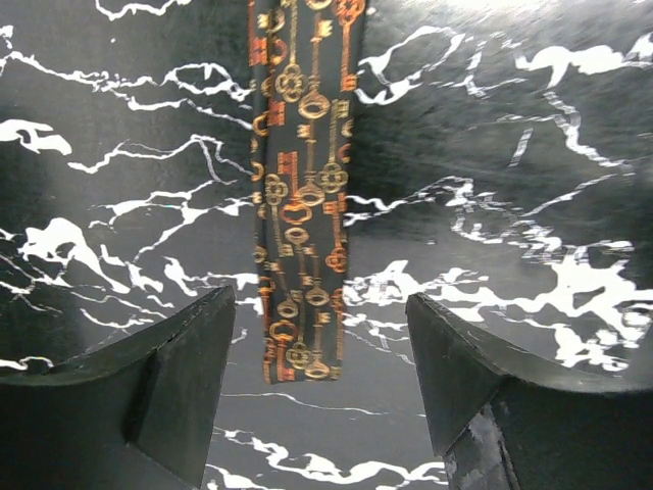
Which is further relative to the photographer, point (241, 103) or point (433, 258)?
point (433, 258)

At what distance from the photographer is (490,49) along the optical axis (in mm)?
145

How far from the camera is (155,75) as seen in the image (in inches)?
6.35

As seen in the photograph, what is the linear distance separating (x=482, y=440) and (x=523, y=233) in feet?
0.377

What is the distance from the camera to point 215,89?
0.161 metres

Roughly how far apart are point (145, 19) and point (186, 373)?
137mm

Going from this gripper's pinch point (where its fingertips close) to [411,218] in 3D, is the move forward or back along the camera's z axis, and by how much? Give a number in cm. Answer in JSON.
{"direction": "forward", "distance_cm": 2.6}

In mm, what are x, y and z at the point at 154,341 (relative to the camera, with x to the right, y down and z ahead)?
(-40, 21, 91)

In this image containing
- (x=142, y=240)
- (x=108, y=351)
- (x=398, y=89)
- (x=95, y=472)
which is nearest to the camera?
(x=95, y=472)

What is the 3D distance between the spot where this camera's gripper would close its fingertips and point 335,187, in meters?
0.046

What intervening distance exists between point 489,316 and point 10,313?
0.857 ft

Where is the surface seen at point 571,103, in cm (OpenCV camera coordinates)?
(9.3, -5.5, 15.0)

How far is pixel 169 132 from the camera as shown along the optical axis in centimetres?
17.1

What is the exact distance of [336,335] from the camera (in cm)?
19.1

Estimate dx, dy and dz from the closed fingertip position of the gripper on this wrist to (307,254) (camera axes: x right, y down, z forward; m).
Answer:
(-0.007, -0.017, 0.026)

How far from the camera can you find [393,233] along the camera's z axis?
0.179 metres

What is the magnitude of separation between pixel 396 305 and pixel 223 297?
0.094m

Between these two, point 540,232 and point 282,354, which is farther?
point 282,354

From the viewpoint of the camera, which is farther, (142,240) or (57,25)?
(142,240)

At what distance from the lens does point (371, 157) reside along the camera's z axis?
166 millimetres

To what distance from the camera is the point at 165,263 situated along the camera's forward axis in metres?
0.199

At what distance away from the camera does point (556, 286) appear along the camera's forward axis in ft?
0.597

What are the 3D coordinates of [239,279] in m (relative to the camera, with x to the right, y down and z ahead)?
(-0.044, 0.015, 0.198)

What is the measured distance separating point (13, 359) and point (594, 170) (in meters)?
0.325

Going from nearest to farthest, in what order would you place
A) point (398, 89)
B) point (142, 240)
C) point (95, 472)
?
1. point (95, 472)
2. point (398, 89)
3. point (142, 240)

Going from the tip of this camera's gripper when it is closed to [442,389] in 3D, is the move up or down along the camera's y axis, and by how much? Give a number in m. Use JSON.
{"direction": "down", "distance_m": 0.020}

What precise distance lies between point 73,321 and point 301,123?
0.174 m
